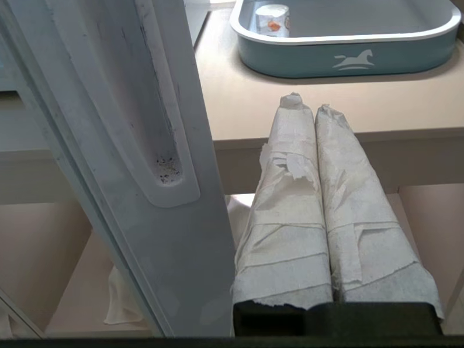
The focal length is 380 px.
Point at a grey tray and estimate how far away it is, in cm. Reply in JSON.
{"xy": [376, 20], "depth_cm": 69.7}
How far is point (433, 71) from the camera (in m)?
0.541
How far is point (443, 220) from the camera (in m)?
0.726
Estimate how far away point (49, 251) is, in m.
0.807
